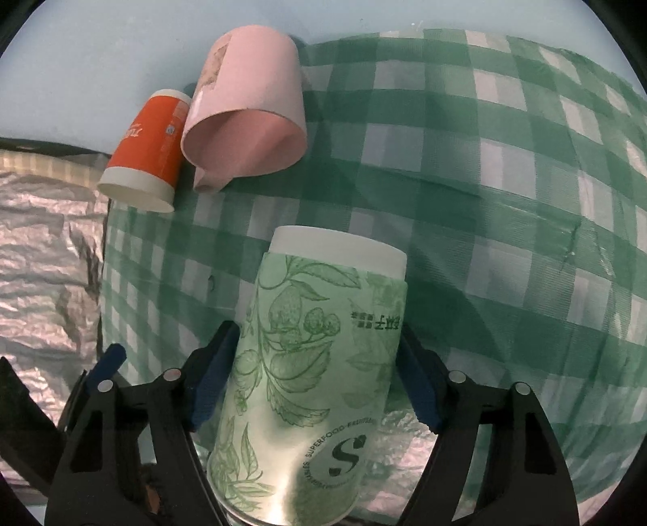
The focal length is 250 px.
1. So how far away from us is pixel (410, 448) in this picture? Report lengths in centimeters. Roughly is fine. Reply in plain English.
The z-distance from the camera to pixel (410, 448) is 11 centimeters.
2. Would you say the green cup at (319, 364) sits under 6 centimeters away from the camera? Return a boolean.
false
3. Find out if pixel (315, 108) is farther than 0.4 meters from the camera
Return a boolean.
false
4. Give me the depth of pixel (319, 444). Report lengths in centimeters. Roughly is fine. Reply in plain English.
In this image, the depth of pixel (319, 444) is roughly 7 centimeters.
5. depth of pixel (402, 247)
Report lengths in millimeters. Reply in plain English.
The depth of pixel (402, 247) is 124 millimeters.
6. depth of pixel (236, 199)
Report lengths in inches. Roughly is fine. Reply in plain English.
Looking through the camera, pixel (236, 199) is about 7 inches away.
